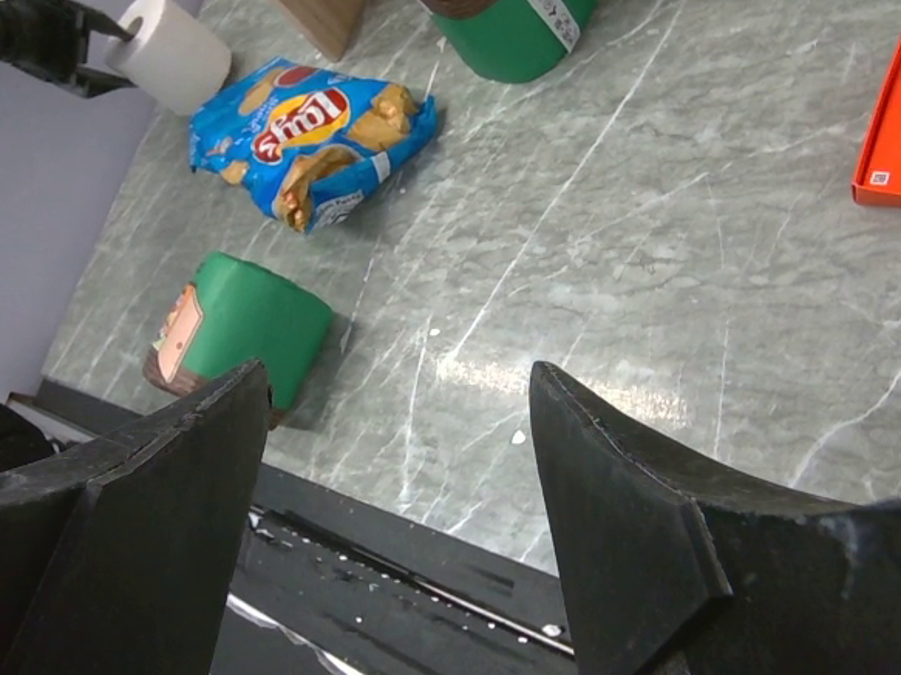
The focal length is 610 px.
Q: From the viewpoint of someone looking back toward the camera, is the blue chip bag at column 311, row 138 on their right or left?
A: right
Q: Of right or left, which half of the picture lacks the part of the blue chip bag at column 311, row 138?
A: right
